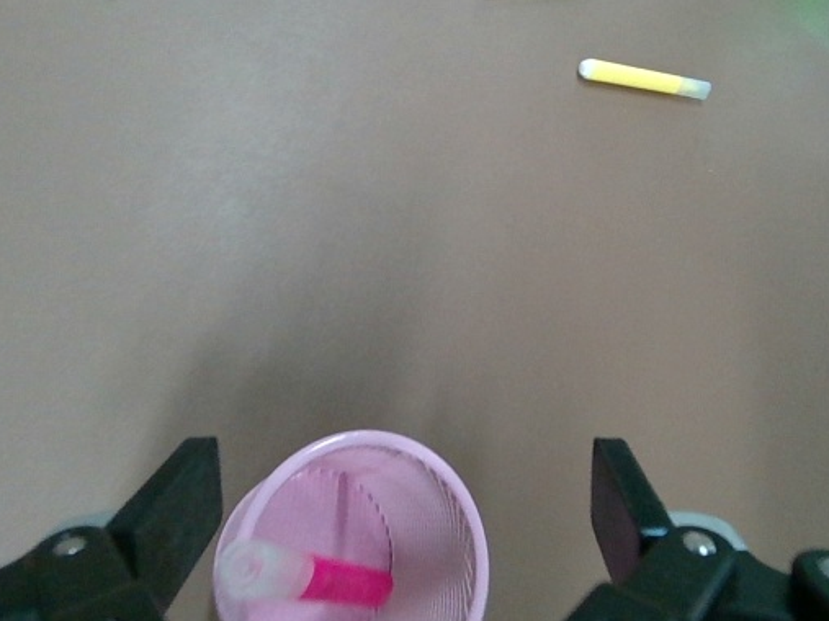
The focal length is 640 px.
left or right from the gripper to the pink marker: left
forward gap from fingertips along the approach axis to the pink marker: 0.7 inches
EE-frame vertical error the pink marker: 1.5 inches down
